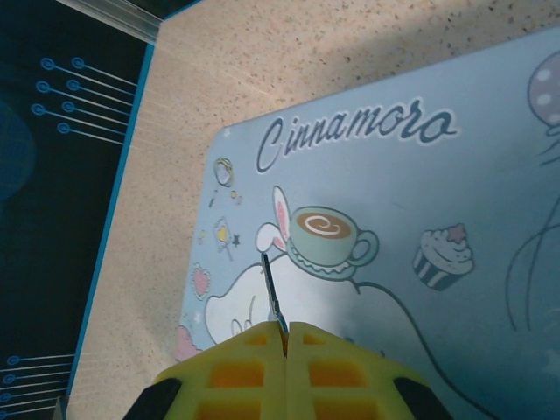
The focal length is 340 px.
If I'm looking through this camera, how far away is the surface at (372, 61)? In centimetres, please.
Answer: 20.7 cm
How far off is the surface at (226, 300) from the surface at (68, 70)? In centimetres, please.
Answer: 59.4 cm
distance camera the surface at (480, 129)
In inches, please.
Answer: 3.1 in
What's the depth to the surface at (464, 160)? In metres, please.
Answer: 0.082 m
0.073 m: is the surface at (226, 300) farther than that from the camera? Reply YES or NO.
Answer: YES
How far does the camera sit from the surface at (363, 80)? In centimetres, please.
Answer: 21.0 cm
